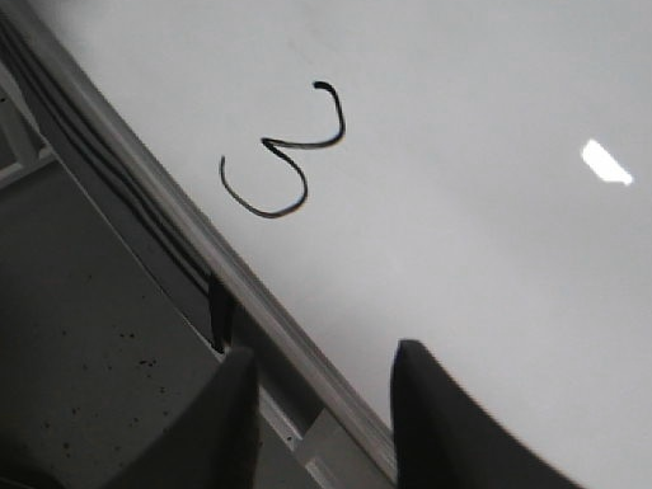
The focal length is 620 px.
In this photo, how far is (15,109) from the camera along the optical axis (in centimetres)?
109.0

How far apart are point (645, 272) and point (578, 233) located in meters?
0.03

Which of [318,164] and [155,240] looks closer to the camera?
[318,164]

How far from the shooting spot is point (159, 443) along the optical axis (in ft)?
0.27

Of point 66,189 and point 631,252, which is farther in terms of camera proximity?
point 66,189

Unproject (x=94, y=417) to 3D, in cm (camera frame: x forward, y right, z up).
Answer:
(110.4, -40.2, -30.0)

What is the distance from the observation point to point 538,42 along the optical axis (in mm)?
264

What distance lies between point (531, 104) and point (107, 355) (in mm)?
1045

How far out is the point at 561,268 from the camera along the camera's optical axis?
0.28m

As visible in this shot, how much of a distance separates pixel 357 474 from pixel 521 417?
0.375 ft

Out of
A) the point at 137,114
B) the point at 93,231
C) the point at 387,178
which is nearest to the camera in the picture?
the point at 387,178

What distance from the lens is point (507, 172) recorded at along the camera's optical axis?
0.28 m

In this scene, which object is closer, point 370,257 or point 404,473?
point 404,473

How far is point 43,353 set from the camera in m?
1.15

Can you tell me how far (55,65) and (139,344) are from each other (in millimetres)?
835

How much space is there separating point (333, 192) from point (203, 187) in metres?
0.09

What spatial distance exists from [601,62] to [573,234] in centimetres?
7.2

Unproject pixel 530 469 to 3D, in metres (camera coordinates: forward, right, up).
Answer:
(0.075, 0.024, -0.027)

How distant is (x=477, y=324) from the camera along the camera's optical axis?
30.1 cm

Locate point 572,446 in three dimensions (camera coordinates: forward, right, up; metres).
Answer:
(0.289, 0.113, -0.092)

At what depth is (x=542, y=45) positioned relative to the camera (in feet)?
0.86

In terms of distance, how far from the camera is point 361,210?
1.054 ft

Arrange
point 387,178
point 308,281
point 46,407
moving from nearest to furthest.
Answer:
1. point 387,178
2. point 308,281
3. point 46,407
